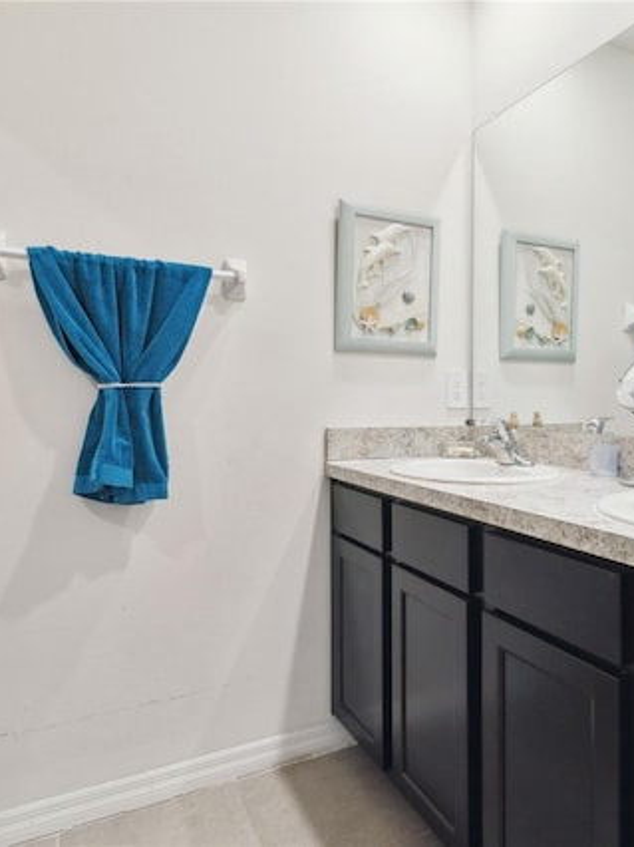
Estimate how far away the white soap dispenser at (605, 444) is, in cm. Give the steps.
Endpoints: (601, 417), (605, 477)
Actual size ≈ 15.7 cm
Apparent size = √((605 − 601)² + (477 − 417)²) = 60 px
Focal length ≈ 600 px
Depth = focal length × actual size / apparent size = 600 × 15.7 / 60 = 157.0 cm
